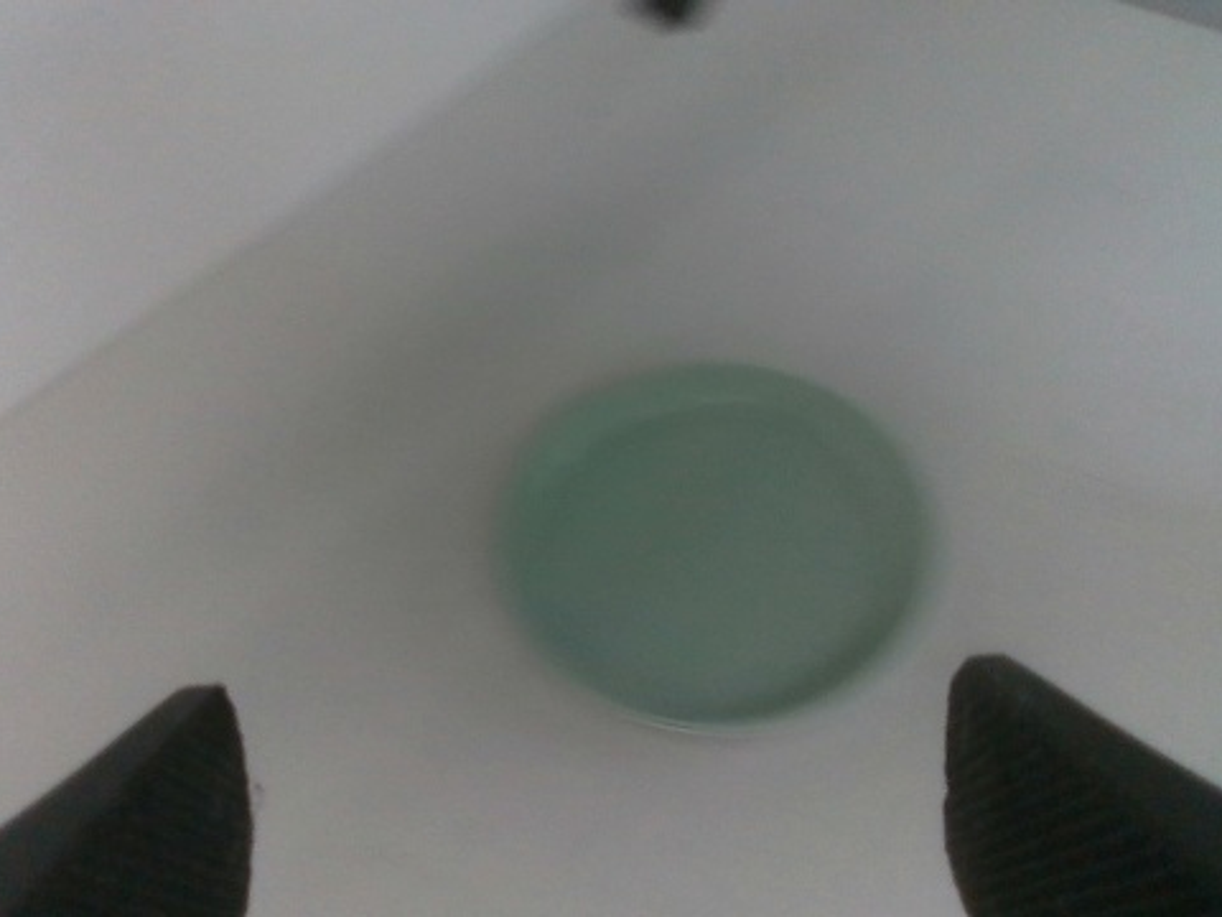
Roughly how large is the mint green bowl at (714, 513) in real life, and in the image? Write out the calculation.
True size ≈ 18.9 cm
Edge pixels: (502, 546), (925, 546)
Size in the image = 925 − 502 = 423 px
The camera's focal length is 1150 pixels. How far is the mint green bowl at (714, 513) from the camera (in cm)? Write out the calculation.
Distance from the camera = focal length × true size ÷ size in the image = 1150 × 18.9 ÷ 423 = 51.4 cm
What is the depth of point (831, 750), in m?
0.45
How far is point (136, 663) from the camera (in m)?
0.54
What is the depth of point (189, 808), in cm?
10.1
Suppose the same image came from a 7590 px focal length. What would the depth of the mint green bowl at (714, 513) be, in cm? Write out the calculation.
Distance from the camera = focal length × true size ÷ size in the image = 7590 × 18.9 ÷ 423 = 339.1 cm
